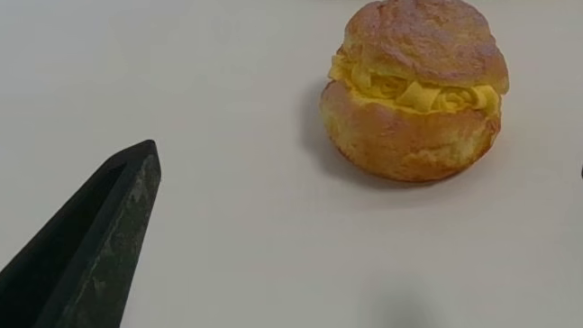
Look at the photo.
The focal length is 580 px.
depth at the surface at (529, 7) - 311 mm
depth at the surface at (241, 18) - 345 mm
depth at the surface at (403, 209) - 224 mm
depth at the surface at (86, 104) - 306 mm
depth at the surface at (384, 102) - 221 mm
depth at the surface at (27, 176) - 272 mm
